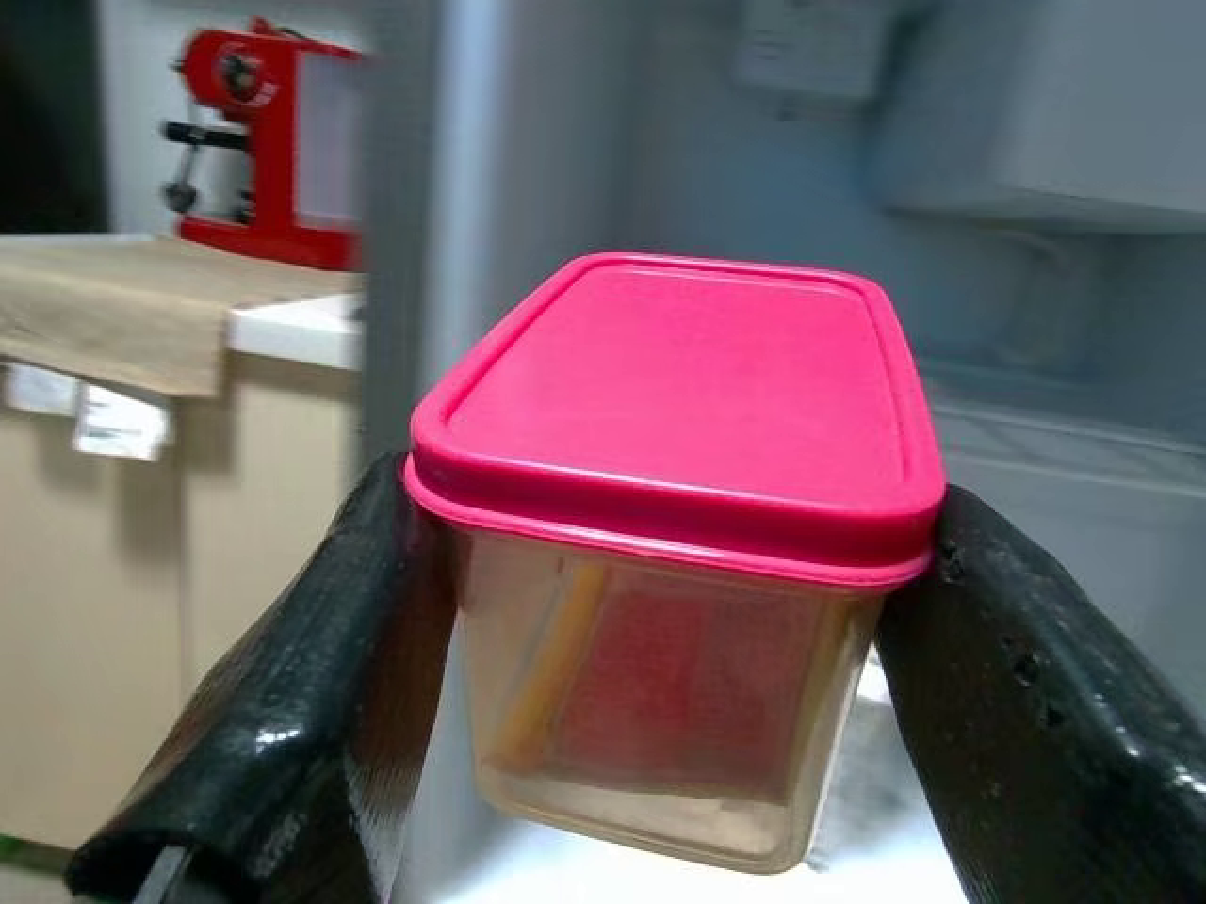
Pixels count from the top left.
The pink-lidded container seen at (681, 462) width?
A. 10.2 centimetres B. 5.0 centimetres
B
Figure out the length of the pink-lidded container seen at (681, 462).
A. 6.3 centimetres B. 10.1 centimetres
B
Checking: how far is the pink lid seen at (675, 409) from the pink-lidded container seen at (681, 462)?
1.5 centimetres
